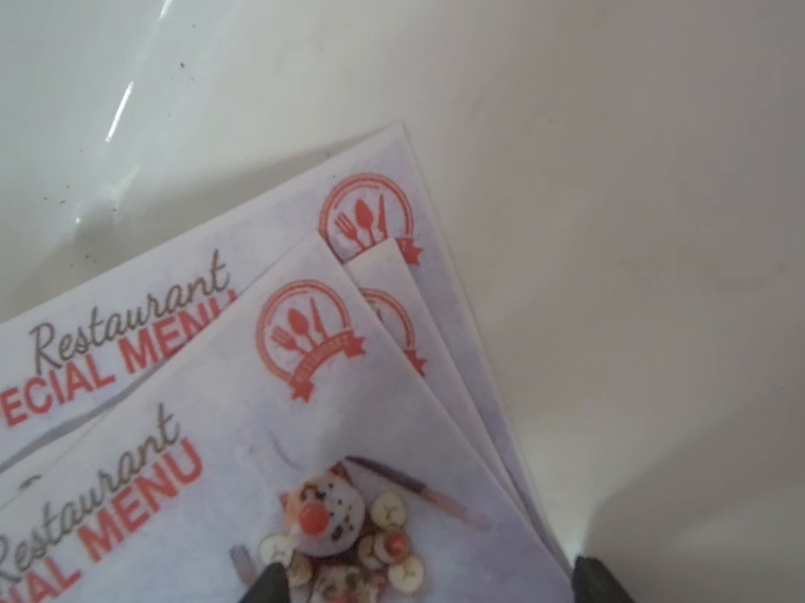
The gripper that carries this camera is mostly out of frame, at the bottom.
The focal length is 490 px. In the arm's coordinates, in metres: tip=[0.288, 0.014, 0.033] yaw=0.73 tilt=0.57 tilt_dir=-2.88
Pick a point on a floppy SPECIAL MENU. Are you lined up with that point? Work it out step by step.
Floppy SPECIAL MENU: pixel (286, 449)
Where the gripper would land: (441, 588)
Gap right in the image ≈ -0.032 m
Gap up in the image ≈ 0.022 m
Image right, in the arm's axes = (cos(yaw), sin(yaw)) = (cos(0.73), sin(0.73)) = (0.745, 0.667)
Image up, in the arm's axes = (-sin(yaw), cos(yaw)) = (-0.667, 0.745)
Move = gap right × image right + gap up × image up = -0.032 × (0.745, 0.667) + 0.022 × (-0.667, 0.745) = (-0.039, -0.005) m
Goal = tip + move = (0.288, 0.014) + (-0.039, -0.005) = (0.249, 0.009) m
Distance to move = √((-0.039)² + (-0.005)²) = 0.039 m
Lined up (within 0.02 m)? 0.039 ≥ 0.02, so no
